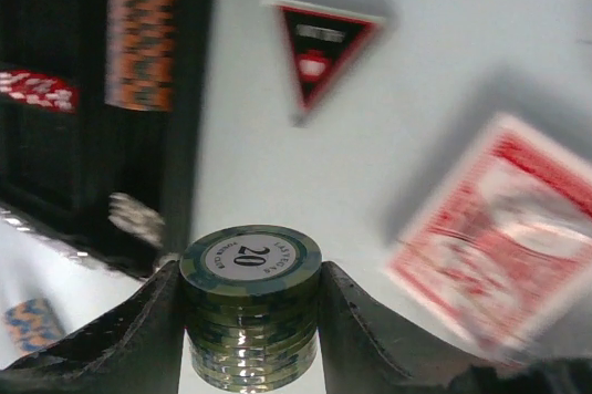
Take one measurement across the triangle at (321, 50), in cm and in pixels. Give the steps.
Physical span ≈ 4.5 cm
Edge pixels: (288, 58), (372, 39)
Span in the image = √((372 − 288)² + (58 − 39)²) = 86 px
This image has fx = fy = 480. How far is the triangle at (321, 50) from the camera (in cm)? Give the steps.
Distance from the camera = focal length × physical span ÷ span in the image = 480 × 4.5 ÷ 86 = 25.1 cm
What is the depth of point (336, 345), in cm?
11.4
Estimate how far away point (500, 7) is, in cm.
19.5
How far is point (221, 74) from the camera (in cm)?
28.1
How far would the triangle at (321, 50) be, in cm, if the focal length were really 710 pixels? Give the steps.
Distance from the camera = focal length × physical span ÷ span in the image = 710 × 4.5 ÷ 86 = 37.2 cm
